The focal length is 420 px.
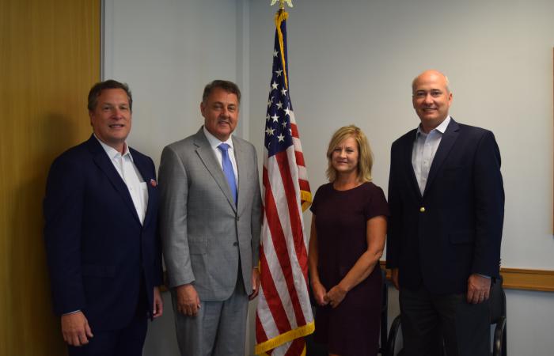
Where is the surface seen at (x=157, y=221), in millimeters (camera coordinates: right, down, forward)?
(-580, 210, 2062)

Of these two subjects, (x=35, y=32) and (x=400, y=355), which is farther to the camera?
(x=400, y=355)

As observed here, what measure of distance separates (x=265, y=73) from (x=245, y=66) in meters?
0.18

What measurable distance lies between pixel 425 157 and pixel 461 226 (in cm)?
38

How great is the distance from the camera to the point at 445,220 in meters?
2.02

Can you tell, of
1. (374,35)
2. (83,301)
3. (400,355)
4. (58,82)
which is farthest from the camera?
(374,35)

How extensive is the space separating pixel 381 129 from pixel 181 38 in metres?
1.56

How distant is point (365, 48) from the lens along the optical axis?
3160mm

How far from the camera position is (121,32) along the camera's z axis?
95.2 inches

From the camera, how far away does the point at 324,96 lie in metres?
3.30

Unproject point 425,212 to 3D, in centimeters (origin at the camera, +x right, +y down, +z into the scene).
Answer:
(72, 17, 207)

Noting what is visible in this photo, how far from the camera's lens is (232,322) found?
7.07 feet

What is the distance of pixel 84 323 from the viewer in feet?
5.53

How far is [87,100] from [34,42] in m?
0.36

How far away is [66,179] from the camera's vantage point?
1700 millimetres

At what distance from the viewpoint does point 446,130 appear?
2.10 meters

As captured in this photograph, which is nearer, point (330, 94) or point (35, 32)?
point (35, 32)

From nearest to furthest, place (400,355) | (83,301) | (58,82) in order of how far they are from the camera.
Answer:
(83,301) < (58,82) < (400,355)

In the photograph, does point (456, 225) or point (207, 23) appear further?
point (207, 23)

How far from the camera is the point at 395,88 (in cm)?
306

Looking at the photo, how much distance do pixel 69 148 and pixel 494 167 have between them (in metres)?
2.01

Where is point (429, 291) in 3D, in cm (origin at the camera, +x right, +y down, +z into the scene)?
(75, 56, 209)

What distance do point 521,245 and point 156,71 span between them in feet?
8.43
